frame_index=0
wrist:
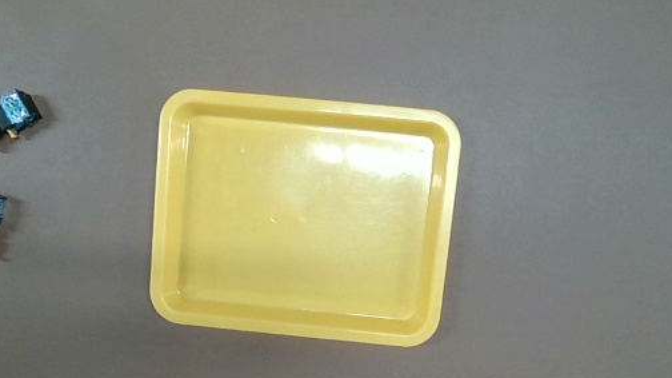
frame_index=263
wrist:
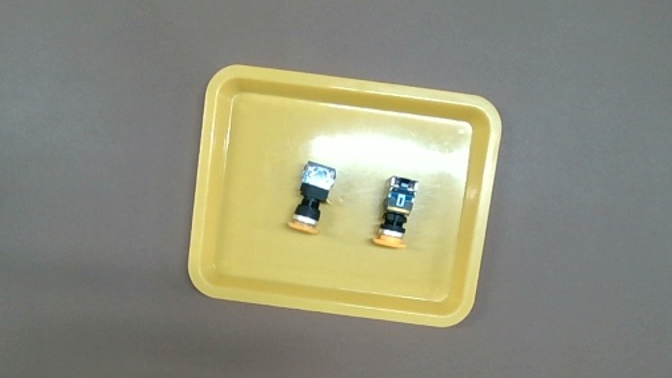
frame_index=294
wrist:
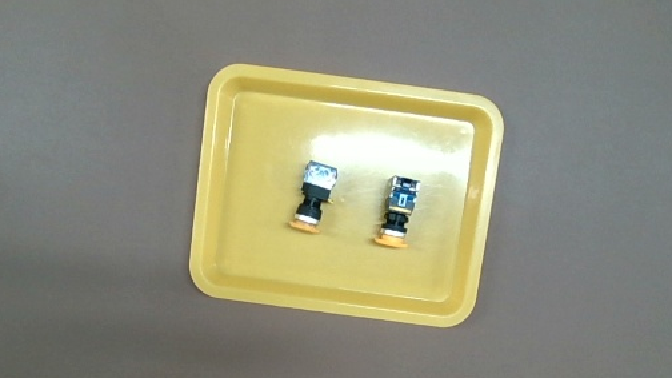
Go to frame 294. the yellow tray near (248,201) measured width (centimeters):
33.3
